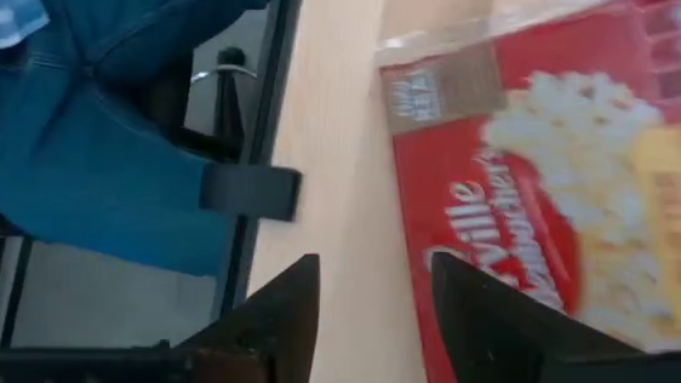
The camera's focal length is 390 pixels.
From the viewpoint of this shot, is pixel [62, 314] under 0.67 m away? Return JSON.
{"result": false}
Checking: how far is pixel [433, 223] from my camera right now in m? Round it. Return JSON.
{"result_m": 0.15}
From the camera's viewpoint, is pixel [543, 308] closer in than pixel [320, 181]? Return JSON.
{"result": true}
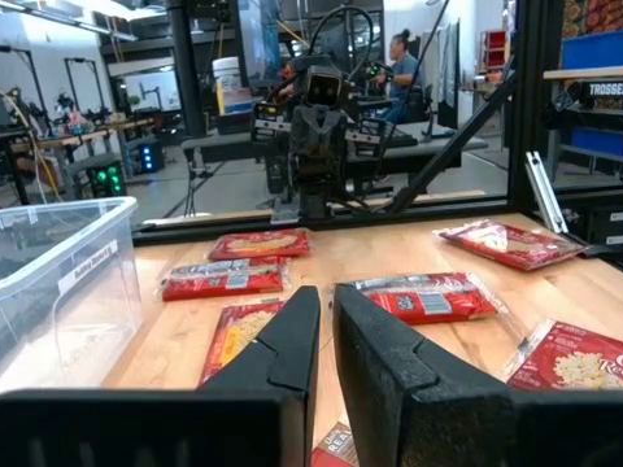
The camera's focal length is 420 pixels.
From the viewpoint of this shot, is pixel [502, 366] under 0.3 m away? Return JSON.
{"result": false}
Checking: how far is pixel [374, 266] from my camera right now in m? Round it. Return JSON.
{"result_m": 0.59}
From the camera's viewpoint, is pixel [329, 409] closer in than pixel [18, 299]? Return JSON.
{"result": false}
